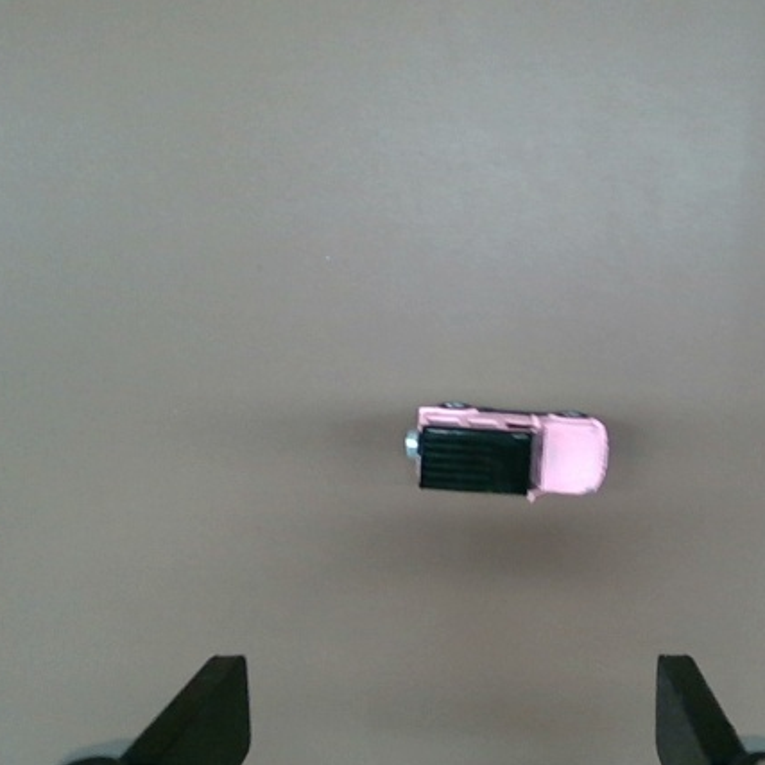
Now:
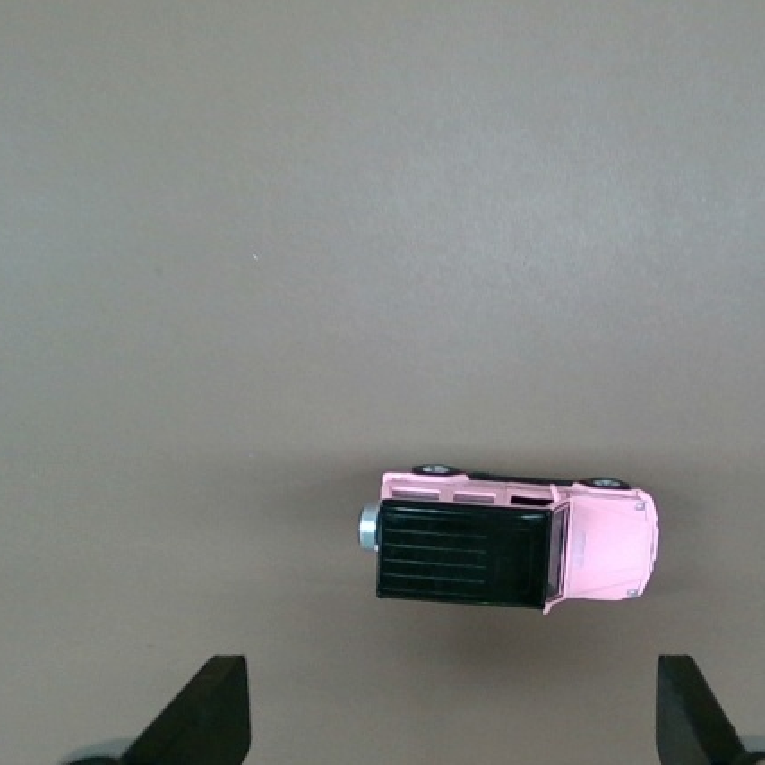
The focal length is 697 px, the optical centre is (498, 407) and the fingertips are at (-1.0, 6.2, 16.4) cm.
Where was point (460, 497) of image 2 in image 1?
[473, 424]
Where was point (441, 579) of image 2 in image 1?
[461, 477]
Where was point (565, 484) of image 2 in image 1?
[542, 415]
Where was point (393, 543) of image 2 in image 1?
[430, 454]
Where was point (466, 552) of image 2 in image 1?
[478, 459]
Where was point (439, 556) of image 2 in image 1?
[460, 462]
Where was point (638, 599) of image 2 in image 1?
[595, 495]
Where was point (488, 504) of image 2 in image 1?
[492, 428]
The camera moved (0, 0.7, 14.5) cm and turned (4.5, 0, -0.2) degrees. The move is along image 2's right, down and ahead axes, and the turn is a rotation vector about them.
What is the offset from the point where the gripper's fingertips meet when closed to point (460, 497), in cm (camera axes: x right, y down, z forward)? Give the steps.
Match in image 1: (473, 424)
Lens distortion: small
Corrected for the turn = (473, 424) rotated by (-4.5, 0, 0.2) degrees = (473, 479)
Parallax in y = 479 - 497 = -18 px
Pixels from centre = 479 - 407 = 72 px
Depth = (focal length × move down - pixels from centre × move ahead) / parallax = (697 × 0.7 - 72 × 14.5) / (-18) = (487.9 - 1044) / (-18) = -556.1 / (-18) = 30.9 cm
Right of the camera = (x - centre x) × depth / focal length = (460 - 498) × 30.9 / 697 = -1.7 cm
Down from the camera = (y - centre y) × depth / focal length = (497 - 407) × 30.9 / 697 = 4.0 cm
From the fingertips = (right, down, depth) - fingertips = (-1.7, 4.0, 30.9) - (-1.0, 6.2, 16.4) = (-0.7, -2.2, 14.5) cm
Would the fingertips close on that exact spot? no
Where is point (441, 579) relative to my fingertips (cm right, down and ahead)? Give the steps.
Match in image 1: (461, 477)
Lens distortion: small
Corrected for the turn = (461, 477) rotated by (-4.5, 0, 0.2) degrees = (460, 533)
Parallax in y = 533 - 579 = -46 px
Pixels from centre = 533 - 407 = 126 px
Depth = (focal length × move down - pixels from centre × move ahead) / parallax = (697 × 0.7 - 126 × 14.5) / (-46) = (487.9 - 1827) / (-46) = -1339.1 / (-46) = 29.1 cm
Right of the camera = (x - centre x) × depth / focal length = (441 - 498) × 29.1 / 697 = -2.4 cm
Down from the camera = (y - centre y) × depth / focal length = (579 - 407) × 29.1 / 697 = 7.2 cm
From the fingertips = (right, down, depth) - fingertips = (-2.4, 7.2, 29.1) - (-1.0, 6.2, 16.4) = (-1.4, 1.0, 12.7) cm
Would the fingertips close on that exact spot? no
